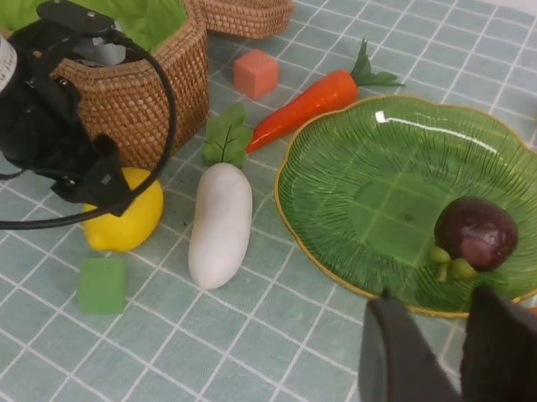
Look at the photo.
Prompt: From this photo, how wide is the salmon-pink cube at pixel [254, 65]? I need it in centimetres. Roughly is fine.
Response: 5 cm

Prompt: width of the complete green cube at pixel [103, 272]? I need it in centimetres. Roughly is fine.
Response: 4 cm

Prompt: how far away is the mangosteen from the camera in this shot
I need it in centimetres. Roughly is fine.
Response: 51 cm

Prompt: Of the salmon-pink cube at pixel [254, 65] and the complete green cube at pixel [103, 272], which sits deeper in the scene?
Response: The salmon-pink cube

